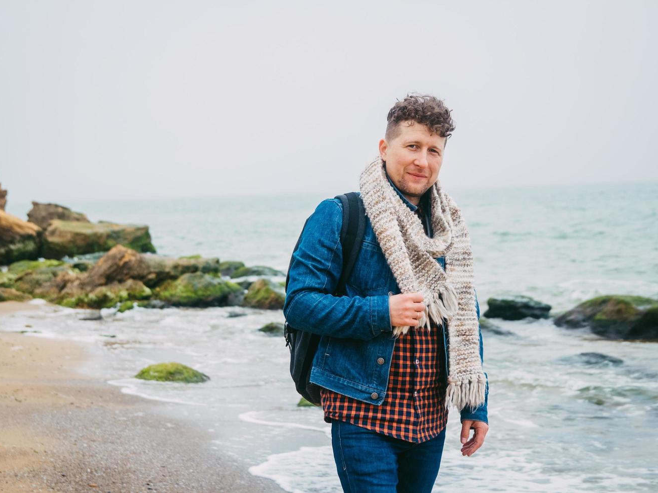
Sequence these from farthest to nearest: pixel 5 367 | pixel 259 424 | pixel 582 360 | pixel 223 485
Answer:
pixel 582 360
pixel 5 367
pixel 259 424
pixel 223 485

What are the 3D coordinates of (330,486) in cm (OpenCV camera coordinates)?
(1, 168, 488)

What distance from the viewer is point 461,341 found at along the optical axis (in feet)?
8.96

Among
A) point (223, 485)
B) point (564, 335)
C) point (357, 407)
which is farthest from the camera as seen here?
point (564, 335)

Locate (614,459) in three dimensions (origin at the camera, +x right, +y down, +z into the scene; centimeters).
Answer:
(240, 179, 590)

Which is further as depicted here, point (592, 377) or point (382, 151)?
point (592, 377)

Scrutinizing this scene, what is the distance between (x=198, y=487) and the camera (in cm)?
463

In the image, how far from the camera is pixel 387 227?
2571 millimetres

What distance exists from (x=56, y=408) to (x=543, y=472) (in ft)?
13.7

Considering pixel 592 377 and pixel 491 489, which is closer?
pixel 491 489

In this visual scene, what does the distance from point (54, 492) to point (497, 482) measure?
3.09 metres

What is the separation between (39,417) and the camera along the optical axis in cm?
575

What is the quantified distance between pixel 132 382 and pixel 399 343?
19.1 feet

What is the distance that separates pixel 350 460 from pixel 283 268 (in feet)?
79.4

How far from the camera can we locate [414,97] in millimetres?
2659

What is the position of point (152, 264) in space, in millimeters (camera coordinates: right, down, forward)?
(-4129, 431, 16290)

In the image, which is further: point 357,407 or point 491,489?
point 491,489

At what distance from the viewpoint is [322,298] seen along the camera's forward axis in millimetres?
2451

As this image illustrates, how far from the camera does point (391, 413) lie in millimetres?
2540

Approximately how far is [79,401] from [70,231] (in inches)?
761

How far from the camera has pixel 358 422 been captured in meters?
2.51

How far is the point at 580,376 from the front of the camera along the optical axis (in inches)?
360

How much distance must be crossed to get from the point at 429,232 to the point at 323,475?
2881 millimetres
